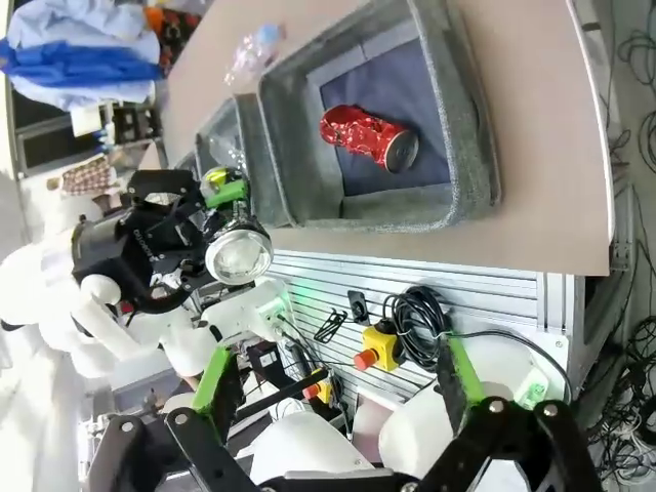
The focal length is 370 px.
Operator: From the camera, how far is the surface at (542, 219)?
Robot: 30.6 cm
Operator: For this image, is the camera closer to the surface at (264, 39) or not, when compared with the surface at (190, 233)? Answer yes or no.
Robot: no
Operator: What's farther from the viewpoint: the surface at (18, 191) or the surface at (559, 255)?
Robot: the surface at (18, 191)
